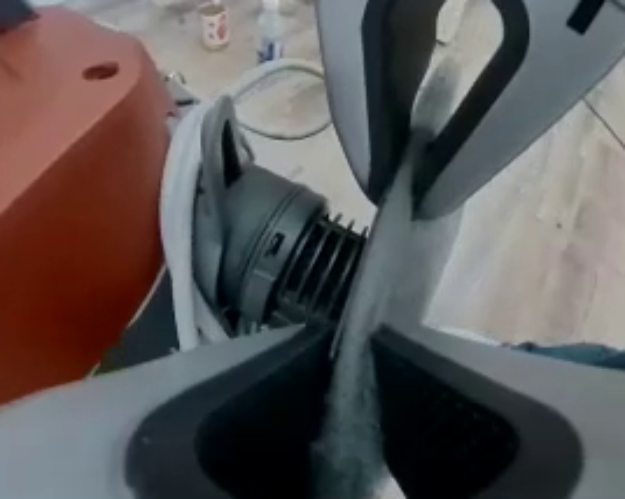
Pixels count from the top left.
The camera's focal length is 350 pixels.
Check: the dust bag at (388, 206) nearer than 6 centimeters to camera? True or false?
false
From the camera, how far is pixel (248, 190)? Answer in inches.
5.2
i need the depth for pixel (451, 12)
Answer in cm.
80.6
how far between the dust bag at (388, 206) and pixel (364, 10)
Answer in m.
0.068
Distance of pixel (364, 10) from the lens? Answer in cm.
9.3
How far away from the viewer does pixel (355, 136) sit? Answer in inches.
4.8
